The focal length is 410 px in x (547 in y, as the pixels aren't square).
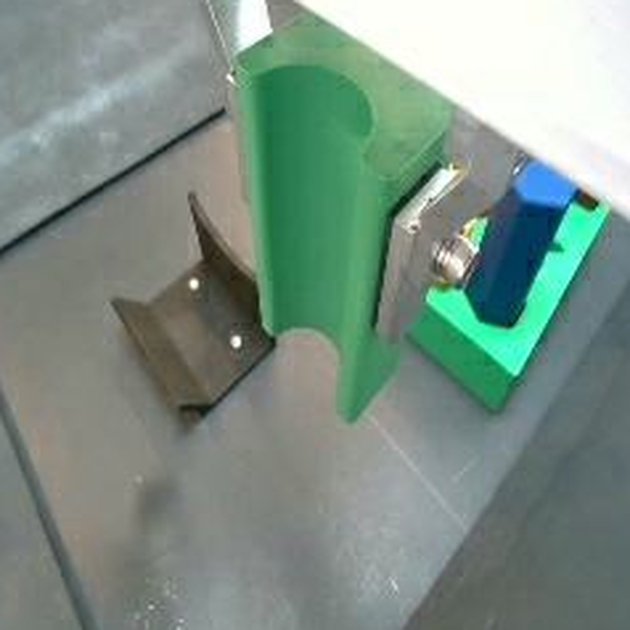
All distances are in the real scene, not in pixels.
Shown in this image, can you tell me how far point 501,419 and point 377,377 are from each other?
0.806 feet

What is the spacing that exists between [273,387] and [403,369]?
0.124m

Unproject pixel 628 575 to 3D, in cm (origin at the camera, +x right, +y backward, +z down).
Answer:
(17.6, -23.2, 11.0)

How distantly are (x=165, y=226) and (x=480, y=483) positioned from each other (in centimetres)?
39.3

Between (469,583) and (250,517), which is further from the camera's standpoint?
(250,517)

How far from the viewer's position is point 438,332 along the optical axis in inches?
14.83

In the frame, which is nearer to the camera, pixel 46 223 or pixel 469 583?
pixel 469 583

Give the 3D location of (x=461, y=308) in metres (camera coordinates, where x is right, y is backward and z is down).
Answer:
(0.129, -0.365, -0.004)

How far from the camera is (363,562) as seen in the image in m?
0.316

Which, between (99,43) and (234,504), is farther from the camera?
(99,43)

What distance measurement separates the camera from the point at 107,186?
0.522 metres

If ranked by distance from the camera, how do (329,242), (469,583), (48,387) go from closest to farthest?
(329,242) < (469,583) < (48,387)

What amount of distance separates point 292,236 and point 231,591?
236 mm

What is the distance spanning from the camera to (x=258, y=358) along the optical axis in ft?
1.295

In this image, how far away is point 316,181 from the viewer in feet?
0.479

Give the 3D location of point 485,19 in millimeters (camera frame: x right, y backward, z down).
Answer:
(27, -66, -35)

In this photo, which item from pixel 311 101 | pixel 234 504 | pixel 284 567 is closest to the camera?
pixel 311 101

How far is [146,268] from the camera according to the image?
1.499ft

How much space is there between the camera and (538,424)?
368mm

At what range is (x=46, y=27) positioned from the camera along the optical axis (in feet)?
1.614

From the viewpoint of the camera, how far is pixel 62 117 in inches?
19.52

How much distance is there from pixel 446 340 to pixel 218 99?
1.355ft

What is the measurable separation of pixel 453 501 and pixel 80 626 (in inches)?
11.48
